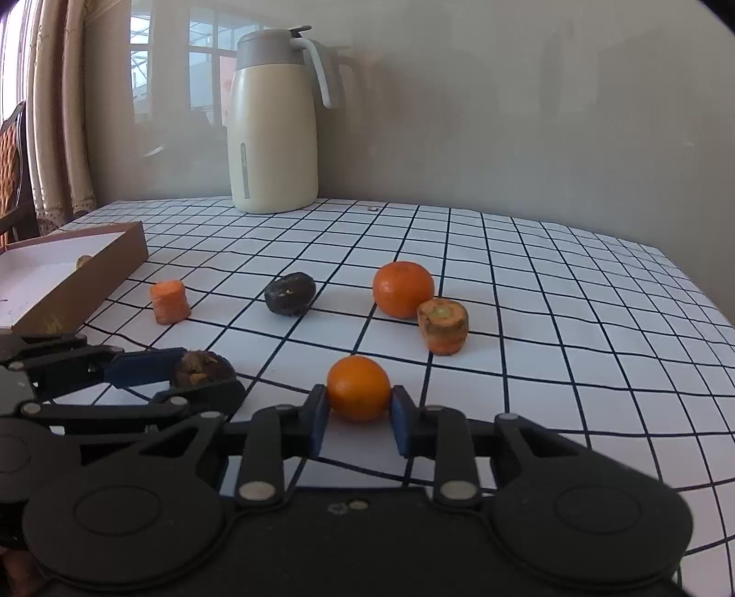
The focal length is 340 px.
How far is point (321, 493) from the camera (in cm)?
5.7
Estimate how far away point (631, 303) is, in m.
0.260
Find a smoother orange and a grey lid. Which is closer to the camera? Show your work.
Smoother orange: pixel (358, 386), depth ≈ 13.6 cm
Grey lid: pixel (269, 46), depth ≈ 33.6 cm
Depths: 13.6 < 33.6
Closer to the camera: smoother orange
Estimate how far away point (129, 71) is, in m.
0.480
